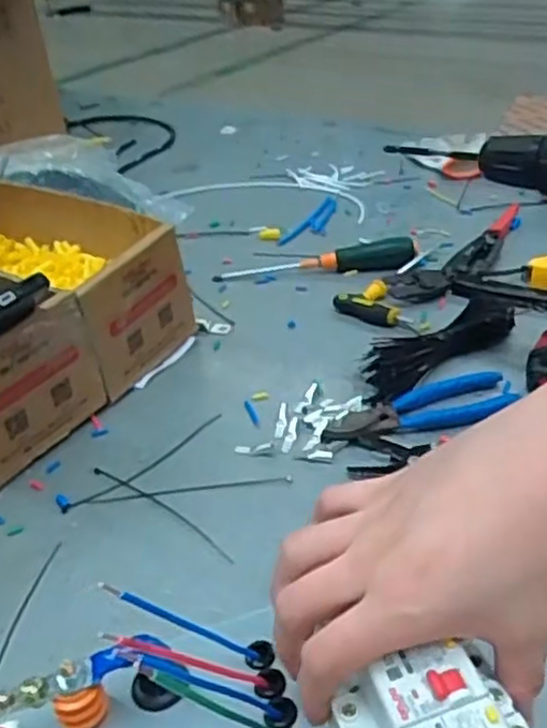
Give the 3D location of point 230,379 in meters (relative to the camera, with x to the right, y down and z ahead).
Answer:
(-0.037, 0.013, 0.653)

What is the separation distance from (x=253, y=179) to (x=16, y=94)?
16.05 inches

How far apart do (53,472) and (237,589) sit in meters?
0.192

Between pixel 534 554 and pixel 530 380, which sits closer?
pixel 534 554

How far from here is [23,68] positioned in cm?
118.8

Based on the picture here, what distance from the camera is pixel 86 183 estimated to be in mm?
943

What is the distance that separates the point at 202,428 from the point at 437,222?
1.579 ft

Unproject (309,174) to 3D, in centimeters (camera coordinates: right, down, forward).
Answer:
(5.5, -28.5, 108.4)

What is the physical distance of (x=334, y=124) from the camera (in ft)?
4.282

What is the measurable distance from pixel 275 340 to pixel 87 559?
0.926 feet

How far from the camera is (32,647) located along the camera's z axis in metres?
0.453

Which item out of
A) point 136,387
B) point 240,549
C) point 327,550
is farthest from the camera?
point 136,387

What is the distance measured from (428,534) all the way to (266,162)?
949 mm

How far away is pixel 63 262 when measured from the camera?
0.754m

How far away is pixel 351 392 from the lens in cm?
61.7

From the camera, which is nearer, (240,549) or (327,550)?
(327,550)

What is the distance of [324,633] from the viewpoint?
31.5 cm

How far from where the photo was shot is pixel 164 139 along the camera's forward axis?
4.273ft

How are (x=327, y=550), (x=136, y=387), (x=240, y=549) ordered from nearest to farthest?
(x=327, y=550)
(x=240, y=549)
(x=136, y=387)

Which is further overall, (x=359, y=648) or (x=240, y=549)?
(x=240, y=549)

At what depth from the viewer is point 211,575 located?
47.8 cm

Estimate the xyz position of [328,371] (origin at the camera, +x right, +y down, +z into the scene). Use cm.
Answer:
(5.0, 0.6, 64.7)

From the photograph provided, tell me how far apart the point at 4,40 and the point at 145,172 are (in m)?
0.282
